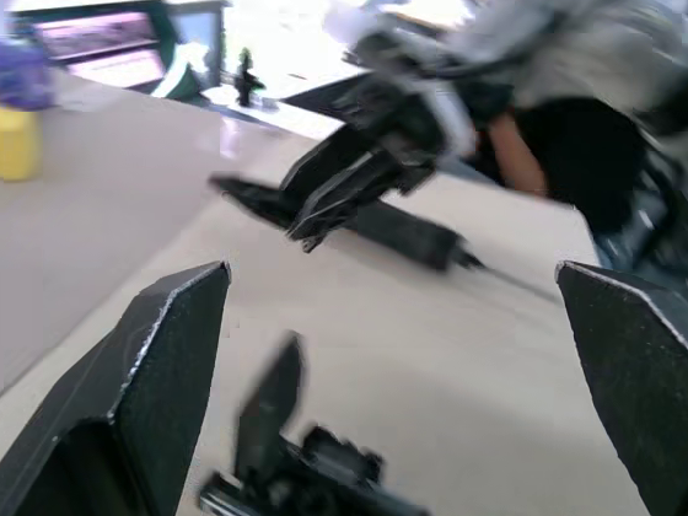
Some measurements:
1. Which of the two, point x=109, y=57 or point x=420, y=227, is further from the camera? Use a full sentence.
From the camera's viewpoint, the farther of point x=109, y=57 and point x=420, y=227 is point x=109, y=57.
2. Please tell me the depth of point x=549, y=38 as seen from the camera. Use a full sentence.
The depth at point x=549, y=38 is 255 mm.
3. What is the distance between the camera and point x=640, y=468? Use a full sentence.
Point x=640, y=468 is at a depth of 74 mm.
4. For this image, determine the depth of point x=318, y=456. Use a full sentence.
Relative to the camera, point x=318, y=456 sits at a depth of 197 mm.
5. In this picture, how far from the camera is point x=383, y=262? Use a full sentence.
The z-distance from the camera to point x=383, y=262 is 435 mm.
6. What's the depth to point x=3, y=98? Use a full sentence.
The distance between the camera and point x=3, y=98 comes out to 510 mm.
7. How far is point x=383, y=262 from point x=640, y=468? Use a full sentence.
The real-world distance between point x=383, y=262 and point x=640, y=468 is approximately 362 mm.
